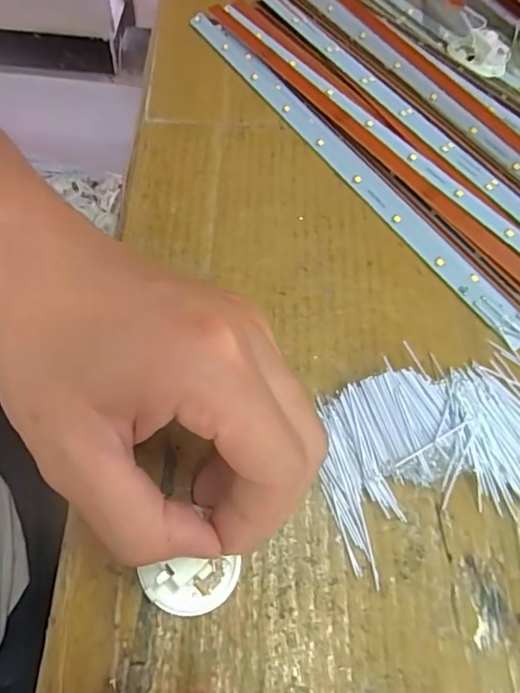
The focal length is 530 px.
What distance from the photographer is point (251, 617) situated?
0.20m

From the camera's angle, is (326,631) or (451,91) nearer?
(326,631)

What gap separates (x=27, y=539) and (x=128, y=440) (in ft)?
0.79

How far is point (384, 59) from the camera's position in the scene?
344mm

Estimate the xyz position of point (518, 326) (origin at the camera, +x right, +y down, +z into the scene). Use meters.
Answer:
(0.126, -0.010, 0.270)

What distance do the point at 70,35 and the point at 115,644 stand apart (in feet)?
5.39

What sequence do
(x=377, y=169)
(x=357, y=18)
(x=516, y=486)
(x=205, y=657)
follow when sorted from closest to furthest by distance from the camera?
(x=205, y=657) → (x=516, y=486) → (x=377, y=169) → (x=357, y=18)

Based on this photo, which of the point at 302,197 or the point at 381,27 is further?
the point at 381,27

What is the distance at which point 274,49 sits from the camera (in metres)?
0.34

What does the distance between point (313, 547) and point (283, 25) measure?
1.034 ft

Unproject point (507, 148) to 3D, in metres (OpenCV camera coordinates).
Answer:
(0.142, -0.115, 0.316)

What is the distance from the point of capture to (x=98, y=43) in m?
1.46

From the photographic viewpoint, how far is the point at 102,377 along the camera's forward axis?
145mm

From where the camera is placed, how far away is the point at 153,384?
0.468 feet

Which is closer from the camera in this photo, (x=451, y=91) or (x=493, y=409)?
(x=493, y=409)

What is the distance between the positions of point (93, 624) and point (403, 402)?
0.491 feet

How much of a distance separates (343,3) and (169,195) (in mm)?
203

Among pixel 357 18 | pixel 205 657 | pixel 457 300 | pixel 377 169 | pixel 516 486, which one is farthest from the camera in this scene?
pixel 357 18

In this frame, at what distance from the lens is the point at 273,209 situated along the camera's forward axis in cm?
29.2

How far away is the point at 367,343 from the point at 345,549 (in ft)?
0.31

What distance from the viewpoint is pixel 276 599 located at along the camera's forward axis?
0.667 ft

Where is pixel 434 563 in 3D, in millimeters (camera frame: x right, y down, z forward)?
(69, 86, 217)

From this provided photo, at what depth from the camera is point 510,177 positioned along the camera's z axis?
306 mm
